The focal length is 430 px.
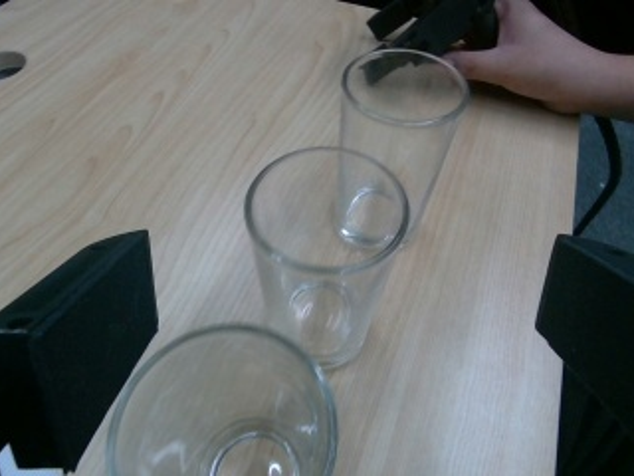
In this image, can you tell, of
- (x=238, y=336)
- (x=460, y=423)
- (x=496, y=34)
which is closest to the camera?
(x=238, y=336)

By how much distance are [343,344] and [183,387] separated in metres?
0.089

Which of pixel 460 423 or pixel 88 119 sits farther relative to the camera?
pixel 88 119

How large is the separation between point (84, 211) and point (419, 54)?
24.4 centimetres

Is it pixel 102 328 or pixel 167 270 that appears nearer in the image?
pixel 102 328

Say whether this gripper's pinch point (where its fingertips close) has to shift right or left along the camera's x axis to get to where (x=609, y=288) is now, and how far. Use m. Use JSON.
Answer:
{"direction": "right", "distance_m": 0.044}

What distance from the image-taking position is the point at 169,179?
1.047 feet

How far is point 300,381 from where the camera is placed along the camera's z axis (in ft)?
0.458

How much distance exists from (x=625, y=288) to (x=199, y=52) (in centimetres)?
42.9

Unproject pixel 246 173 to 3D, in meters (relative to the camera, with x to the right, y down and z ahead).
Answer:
(-0.054, -0.049, 0.325)

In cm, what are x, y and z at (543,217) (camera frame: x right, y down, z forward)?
(16.0, -1.5, 30.7)

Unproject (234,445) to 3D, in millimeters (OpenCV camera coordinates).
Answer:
(-41, 102, 209)

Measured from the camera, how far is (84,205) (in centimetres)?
30.2

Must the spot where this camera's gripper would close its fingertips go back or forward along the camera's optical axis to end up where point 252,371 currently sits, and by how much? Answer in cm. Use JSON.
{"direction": "forward", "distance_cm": 4.1}

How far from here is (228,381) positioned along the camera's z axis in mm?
159

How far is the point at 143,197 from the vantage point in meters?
0.308

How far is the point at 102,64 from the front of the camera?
0.403 m

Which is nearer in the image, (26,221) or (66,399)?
(66,399)

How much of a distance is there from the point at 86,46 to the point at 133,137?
15.7cm

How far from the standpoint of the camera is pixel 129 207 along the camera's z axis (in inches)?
11.88

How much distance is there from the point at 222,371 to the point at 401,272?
6.12 inches

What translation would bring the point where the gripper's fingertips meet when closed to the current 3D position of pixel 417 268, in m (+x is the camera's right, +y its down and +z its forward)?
(0.057, 0.013, 0.166)

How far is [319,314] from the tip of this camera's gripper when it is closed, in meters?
0.070

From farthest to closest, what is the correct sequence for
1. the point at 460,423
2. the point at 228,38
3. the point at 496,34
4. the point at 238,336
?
the point at 228,38, the point at 496,34, the point at 460,423, the point at 238,336

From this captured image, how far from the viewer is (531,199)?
1.040ft

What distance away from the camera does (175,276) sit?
270 mm

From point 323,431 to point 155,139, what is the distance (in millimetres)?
289
